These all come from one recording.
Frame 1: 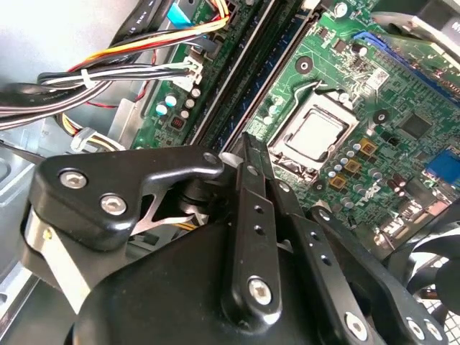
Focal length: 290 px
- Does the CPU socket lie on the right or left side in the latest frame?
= right
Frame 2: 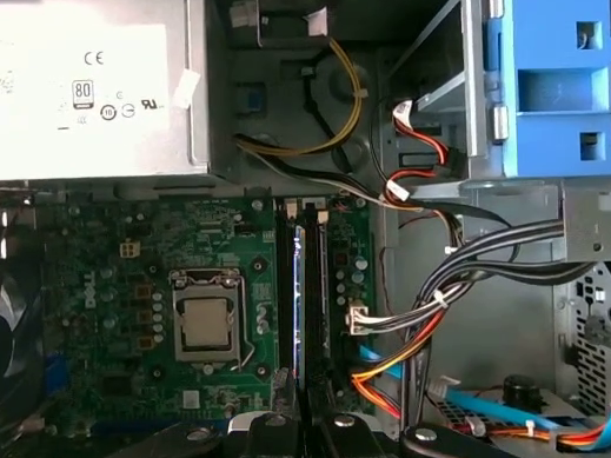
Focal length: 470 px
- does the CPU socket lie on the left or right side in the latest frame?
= left
